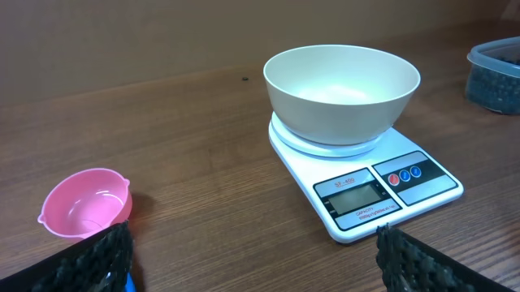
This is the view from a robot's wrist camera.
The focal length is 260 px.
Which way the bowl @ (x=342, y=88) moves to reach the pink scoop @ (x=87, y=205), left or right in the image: left.
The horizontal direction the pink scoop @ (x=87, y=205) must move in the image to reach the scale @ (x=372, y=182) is right.
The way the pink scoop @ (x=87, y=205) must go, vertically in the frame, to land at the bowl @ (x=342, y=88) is up.
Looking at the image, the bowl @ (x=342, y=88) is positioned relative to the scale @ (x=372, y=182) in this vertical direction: up.
